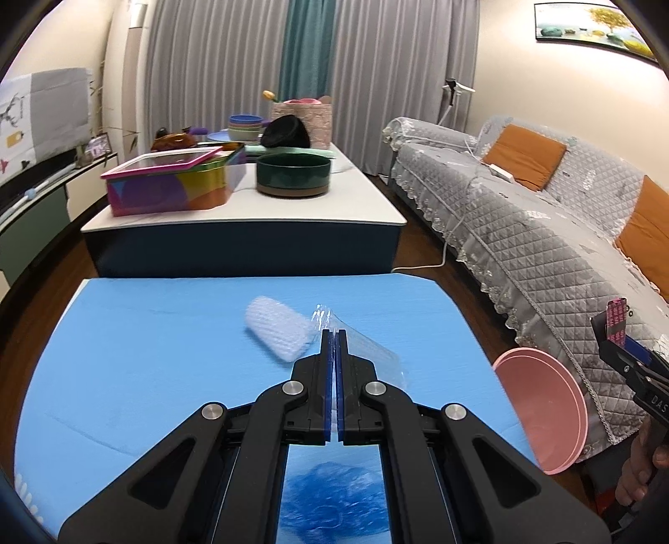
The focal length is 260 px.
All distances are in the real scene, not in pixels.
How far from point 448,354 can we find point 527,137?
1.549 meters

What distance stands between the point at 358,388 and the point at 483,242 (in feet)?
3.095

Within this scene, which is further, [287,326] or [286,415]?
[287,326]

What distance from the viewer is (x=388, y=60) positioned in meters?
1.571

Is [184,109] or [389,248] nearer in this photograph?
[389,248]

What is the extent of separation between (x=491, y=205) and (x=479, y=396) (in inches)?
30.16

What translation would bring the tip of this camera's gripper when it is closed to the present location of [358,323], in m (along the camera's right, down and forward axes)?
(0.032, 0.033, 0.213)

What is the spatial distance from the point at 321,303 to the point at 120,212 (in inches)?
15.53

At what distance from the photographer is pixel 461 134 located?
1570mm

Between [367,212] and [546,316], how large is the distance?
24.33 inches

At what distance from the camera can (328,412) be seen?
7.3 cm

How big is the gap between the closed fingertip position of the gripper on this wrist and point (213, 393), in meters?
0.192

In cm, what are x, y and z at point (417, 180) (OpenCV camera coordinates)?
(46.1, -51.6, 133.5)

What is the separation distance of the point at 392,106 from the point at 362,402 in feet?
7.686

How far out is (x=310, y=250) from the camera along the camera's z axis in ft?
1.294

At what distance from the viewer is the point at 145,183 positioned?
1.023 ft

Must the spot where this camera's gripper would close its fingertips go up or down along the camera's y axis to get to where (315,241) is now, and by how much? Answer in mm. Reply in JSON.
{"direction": "up", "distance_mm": 83}

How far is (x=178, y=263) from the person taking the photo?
1.204 ft

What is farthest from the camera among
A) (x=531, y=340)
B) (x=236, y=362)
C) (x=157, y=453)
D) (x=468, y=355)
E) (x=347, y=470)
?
(x=531, y=340)

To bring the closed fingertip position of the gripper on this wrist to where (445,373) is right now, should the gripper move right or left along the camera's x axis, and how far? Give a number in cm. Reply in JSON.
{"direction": "right", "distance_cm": 13.9}

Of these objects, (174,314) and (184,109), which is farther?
(184,109)

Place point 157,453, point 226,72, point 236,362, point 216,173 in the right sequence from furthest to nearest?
1. point 226,72
2. point 216,173
3. point 236,362
4. point 157,453

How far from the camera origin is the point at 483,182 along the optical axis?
856 millimetres

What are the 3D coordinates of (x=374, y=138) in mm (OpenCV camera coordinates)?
(342, -1155, 1993)

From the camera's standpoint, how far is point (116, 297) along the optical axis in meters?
0.310

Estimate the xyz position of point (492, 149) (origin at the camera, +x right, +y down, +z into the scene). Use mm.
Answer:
(1009, -793, 1290)

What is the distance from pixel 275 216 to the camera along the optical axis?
0.361 metres
